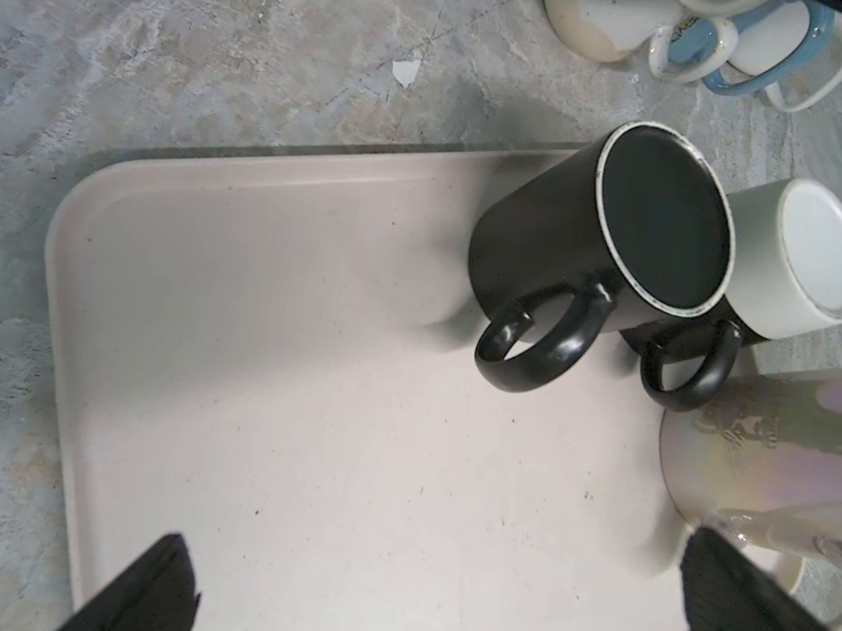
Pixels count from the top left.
[request] For the black mug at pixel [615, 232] to end up at the tray at pixel [433, 530], does it shift right or left?
[reply] left
[request] So the gripper opens to 5 inches. Is the black mug narrow enough for it? (Y/N)
[reply] Y.
[request] To drag the tray at pixel [433, 530] across to the black mug, does it go up or down in the image?
[reply] up
